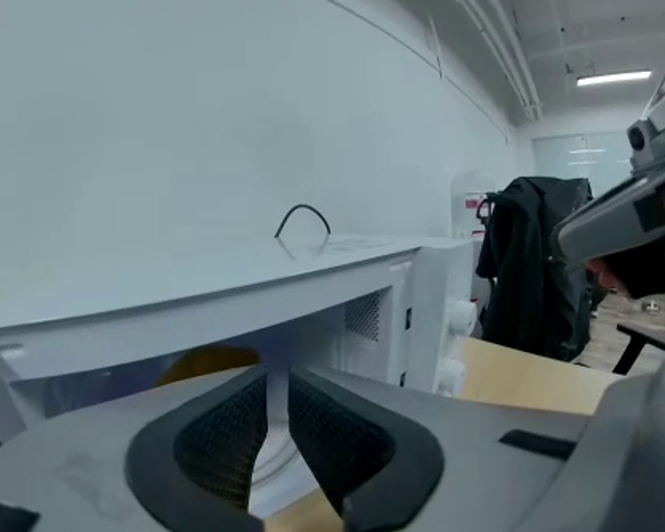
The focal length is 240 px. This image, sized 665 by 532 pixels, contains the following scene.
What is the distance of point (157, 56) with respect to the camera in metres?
0.40

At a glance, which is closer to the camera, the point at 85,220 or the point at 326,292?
the point at 326,292

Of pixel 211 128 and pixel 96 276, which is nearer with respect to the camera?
pixel 96 276

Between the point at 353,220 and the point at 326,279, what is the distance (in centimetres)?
83.2

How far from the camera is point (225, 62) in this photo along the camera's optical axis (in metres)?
0.54

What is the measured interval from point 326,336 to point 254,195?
1.727 feet

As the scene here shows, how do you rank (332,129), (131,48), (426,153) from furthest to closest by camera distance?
1. (426,153)
2. (332,129)
3. (131,48)

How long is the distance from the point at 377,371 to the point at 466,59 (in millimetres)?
3164

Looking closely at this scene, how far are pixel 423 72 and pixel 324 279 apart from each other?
189.6 centimetres

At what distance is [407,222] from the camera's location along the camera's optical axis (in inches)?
49.41

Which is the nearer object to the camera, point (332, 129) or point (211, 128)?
point (211, 128)

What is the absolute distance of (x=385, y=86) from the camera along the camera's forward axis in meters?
1.07

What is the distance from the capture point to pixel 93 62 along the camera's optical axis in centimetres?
28.9

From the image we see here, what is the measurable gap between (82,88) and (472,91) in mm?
3014

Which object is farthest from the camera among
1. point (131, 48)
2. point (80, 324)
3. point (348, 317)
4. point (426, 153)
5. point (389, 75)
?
point (426, 153)

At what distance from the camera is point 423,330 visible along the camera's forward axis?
9.38 inches

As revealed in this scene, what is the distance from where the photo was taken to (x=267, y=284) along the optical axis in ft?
0.44

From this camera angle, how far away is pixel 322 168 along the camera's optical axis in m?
0.83

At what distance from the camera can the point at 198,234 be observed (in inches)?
22.05

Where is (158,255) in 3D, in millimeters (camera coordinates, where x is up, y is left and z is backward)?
(21, 424, -493)

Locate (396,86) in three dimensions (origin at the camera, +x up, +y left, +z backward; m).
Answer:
(0.965, -0.394, -1.145)

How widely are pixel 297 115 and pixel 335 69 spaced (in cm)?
35.3

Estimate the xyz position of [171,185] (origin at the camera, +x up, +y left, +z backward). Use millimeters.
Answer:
(204, 398, -494)
